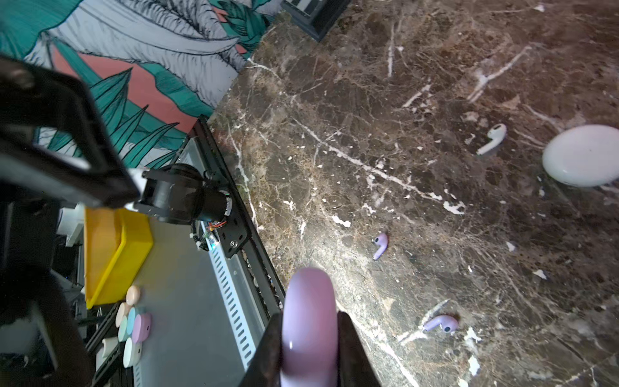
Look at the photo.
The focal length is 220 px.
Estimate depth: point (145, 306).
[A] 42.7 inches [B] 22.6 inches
B
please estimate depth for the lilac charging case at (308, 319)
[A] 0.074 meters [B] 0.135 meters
A
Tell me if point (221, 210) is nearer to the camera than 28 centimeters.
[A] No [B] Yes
A
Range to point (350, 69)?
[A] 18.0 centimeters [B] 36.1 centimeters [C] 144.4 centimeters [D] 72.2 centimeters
B
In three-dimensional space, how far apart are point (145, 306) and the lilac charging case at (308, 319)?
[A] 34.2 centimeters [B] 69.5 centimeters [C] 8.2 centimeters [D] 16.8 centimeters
B
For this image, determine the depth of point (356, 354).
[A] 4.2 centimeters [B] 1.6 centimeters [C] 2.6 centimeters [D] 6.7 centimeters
D
